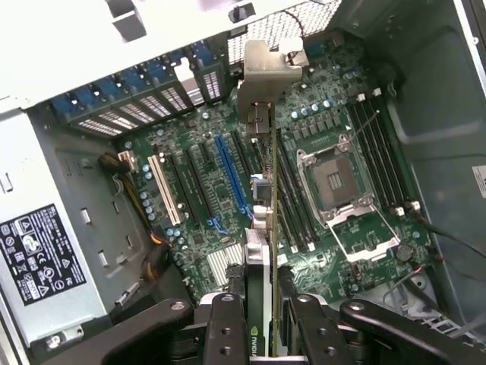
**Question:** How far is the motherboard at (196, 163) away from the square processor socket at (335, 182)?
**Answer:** About 17.2 centimetres.

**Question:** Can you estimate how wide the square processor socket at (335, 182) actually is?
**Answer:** About 4.9 centimetres.

